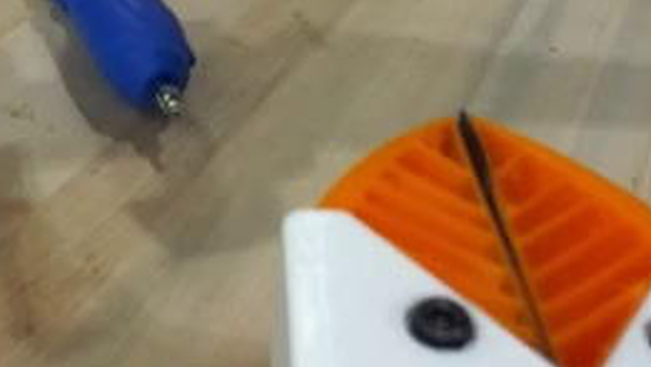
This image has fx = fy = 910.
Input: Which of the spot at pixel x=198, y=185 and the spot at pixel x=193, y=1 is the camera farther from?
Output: The spot at pixel x=193, y=1.
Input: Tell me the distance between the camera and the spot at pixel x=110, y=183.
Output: 40.4 cm.
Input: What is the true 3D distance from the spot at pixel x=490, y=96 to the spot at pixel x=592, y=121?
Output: 5.6 cm.
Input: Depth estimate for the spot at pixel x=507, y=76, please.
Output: 52.6 cm.
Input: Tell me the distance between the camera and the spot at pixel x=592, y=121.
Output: 50.7 cm.
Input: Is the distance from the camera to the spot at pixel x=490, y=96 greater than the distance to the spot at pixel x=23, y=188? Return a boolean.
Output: True
